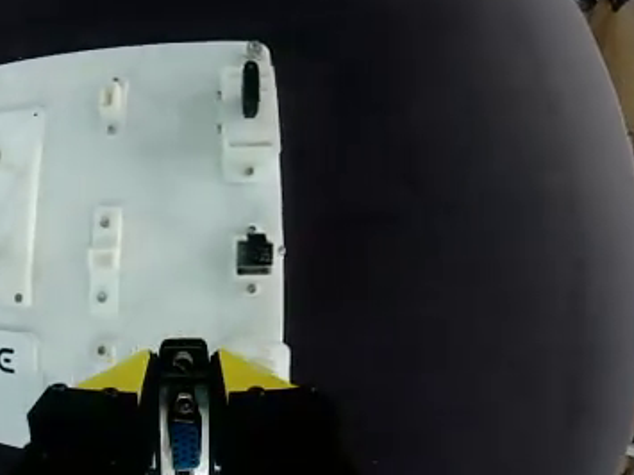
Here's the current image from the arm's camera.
Prompt: camera to the surface at (175, 391) distance pls
[m] Leave out the unit.
Response: 0.100

Prompt: I want to know how far the surface at (429, 293) is from the camera. [m] Leave out the unit.
Response: 0.228

Prompt: Distance from the surface at (431, 322) to the surface at (429, 293), in m? Leave out the unit.
Response: 0.018

Prompt: Estimate how far from the lens the surface at (431, 322) is. [m] Leave out the unit.
Response: 0.227

Prompt: Depth of the surface at (304, 265) from the viewer, in m? Leave out the unit.
Response: 0.210

Prompt: quick q: the surface at (392, 281) under 0.11 m from the cam? True or false?
Response: False

Prompt: From where this photo was taken, how far away is the surface at (49, 47), in m? Leave out the unit.
Response: 0.187

